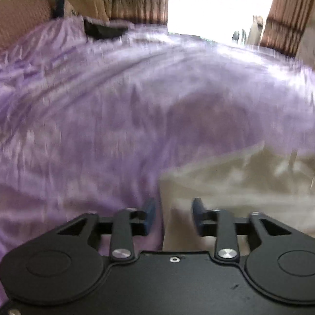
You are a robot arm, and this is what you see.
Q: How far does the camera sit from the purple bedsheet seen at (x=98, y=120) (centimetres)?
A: It's about 37.4 centimetres away.
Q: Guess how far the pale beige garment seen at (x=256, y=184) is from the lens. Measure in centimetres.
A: I'd say 27.4 centimetres.
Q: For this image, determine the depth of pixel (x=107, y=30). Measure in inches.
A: That's 33.4 inches.
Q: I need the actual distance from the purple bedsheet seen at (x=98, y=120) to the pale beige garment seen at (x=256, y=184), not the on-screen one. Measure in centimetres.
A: About 33.6 centimetres, straight-line.
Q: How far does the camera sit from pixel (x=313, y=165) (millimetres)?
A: I'd say 296 millimetres.
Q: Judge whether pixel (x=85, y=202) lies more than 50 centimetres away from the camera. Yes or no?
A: No.
